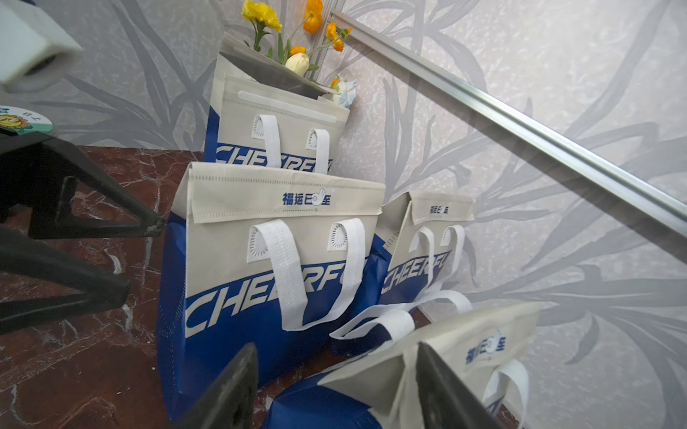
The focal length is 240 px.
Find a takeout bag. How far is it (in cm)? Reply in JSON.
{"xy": [306, 124], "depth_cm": 37.8}
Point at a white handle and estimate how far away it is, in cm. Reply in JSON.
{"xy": [266, 128], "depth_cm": 33.6}
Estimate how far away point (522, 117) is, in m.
0.40
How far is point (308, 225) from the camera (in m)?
0.23
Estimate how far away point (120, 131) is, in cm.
52.3
